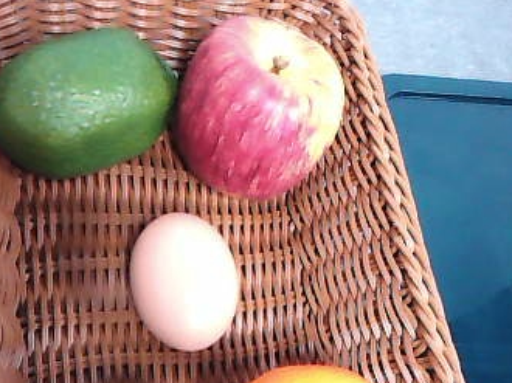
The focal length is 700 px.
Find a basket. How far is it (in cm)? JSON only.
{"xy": [33, 340], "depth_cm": 28.5}
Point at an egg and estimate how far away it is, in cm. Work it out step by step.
Location: (183, 272)
Opposite edges: (167, 214), (201, 349)
Apparent span = sqrt((201 - 167)^2 + (349 - 214)^2) = 139 px
Actual span: about 5.9 cm
Depth = focal length * actual span / apparent span = 700 * 5.9 / 139 = 29.7 cm
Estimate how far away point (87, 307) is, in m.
0.301
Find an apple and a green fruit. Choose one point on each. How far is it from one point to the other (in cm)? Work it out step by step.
Apple: pixel (259, 107), depth: about 28.3 cm
Green fruit: pixel (76, 104), depth: about 27.3 cm
Difference in the image plane: about 7.1 cm
Depth difference = 28.3 - 27.3 = 1.0 cm
Straight-line distance = sqrt(difference in the image plane^2 + depth difference^2) = sqrt(7.1^2 + 1.0^2) = 7.2 cm
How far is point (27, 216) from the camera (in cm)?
30.2
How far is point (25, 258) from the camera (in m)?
0.297
